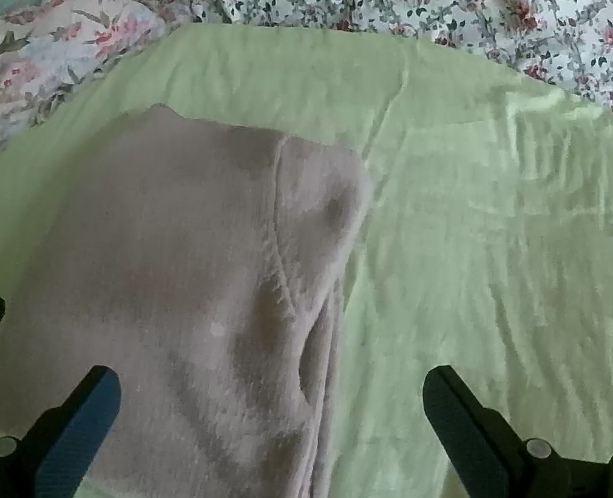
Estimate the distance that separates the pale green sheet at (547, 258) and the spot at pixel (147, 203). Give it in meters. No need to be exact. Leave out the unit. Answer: 0.32
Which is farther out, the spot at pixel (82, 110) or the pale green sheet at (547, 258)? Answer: spot at pixel (82, 110)
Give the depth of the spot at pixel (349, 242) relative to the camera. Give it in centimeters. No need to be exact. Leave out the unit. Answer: 23
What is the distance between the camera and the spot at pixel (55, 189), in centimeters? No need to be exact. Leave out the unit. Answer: 34
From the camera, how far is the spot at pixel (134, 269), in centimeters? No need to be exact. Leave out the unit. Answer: 20
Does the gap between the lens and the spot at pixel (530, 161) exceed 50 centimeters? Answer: no
